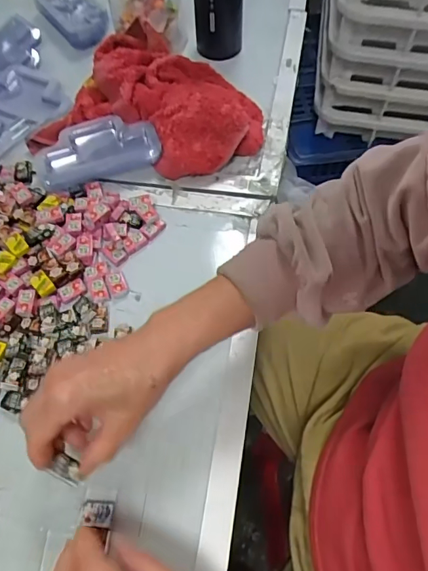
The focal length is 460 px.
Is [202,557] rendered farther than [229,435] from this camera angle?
No

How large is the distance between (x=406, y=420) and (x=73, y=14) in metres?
0.698

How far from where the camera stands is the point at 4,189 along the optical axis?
51.2cm

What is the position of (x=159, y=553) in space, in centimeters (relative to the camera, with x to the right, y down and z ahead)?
(-4.1, 20.3, 34.6)

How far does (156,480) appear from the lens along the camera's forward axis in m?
0.381

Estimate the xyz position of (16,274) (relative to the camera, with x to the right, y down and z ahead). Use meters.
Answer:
(-0.200, -0.012, 0.463)

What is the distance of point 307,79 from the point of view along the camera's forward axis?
0.935m

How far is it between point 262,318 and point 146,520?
0.605ft

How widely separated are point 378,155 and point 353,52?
459 millimetres

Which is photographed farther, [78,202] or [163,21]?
[163,21]

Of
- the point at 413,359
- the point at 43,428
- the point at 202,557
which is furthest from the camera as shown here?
the point at 202,557

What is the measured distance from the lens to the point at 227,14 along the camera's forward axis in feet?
2.024

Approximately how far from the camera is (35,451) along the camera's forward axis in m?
0.319

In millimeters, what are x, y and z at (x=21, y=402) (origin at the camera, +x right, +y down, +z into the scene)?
(-172, 105, 409)

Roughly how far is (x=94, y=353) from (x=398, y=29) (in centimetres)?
64.3

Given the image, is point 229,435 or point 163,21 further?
point 163,21

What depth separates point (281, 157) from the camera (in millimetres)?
541

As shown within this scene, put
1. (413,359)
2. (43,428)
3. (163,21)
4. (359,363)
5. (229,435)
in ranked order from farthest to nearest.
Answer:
(163,21) > (359,363) > (229,435) > (43,428) > (413,359)

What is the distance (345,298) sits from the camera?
35.9 cm

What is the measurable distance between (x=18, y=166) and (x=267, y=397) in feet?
1.293

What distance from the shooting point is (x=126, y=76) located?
0.546m

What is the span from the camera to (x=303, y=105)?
92.7 centimetres

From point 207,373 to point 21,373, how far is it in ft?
0.551
